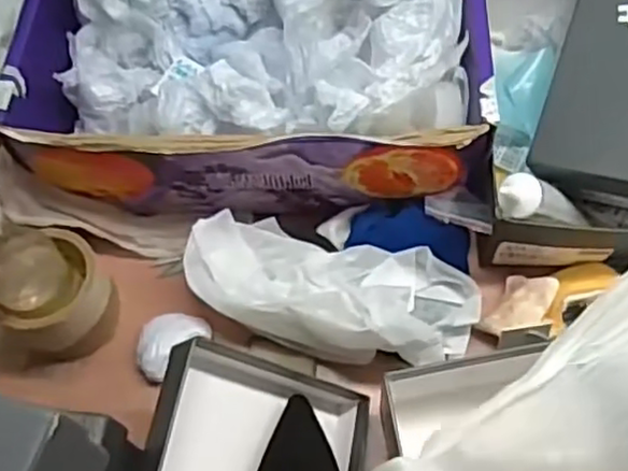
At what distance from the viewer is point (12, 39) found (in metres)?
0.659

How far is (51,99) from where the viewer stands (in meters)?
0.657

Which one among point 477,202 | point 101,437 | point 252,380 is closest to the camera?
point 101,437

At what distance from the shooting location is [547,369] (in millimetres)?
534

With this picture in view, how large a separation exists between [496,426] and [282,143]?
0.275 m

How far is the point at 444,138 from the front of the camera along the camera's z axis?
57.8 cm

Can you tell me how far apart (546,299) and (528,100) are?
203 mm

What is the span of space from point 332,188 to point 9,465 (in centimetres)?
37.3

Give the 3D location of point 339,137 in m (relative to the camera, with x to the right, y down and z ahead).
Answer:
(0.021, -0.078, 0.571)

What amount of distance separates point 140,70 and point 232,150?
0.147 m

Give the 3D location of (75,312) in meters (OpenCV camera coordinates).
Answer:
(-0.191, 0.062, 0.619)

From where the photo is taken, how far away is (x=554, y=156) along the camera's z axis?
0.617 m

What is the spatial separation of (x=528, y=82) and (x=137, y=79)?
369 millimetres

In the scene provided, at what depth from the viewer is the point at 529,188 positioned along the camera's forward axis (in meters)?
0.574

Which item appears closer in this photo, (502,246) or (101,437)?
(101,437)

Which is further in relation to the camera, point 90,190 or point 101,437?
point 90,190

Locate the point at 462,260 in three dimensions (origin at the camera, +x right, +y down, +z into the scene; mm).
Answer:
(138, 23, 660)

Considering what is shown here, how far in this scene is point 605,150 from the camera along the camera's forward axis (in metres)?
0.597

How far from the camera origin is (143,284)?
2.282 feet

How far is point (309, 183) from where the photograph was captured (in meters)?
0.646

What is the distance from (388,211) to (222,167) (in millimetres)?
152

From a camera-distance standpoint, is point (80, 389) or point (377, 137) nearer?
point (377, 137)

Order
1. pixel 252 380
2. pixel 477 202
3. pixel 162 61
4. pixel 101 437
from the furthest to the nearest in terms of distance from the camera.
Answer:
pixel 162 61, pixel 477 202, pixel 252 380, pixel 101 437
